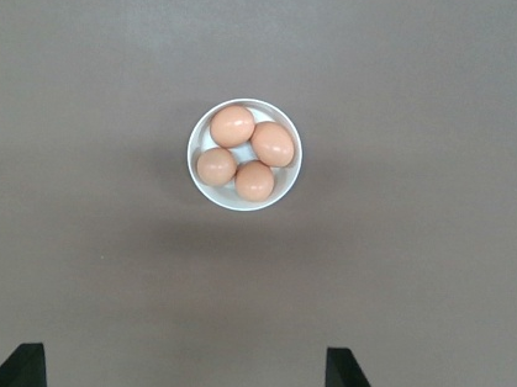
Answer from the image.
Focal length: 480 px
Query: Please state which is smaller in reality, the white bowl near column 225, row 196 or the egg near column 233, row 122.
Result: egg
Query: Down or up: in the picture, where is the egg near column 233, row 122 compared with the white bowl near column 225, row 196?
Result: up
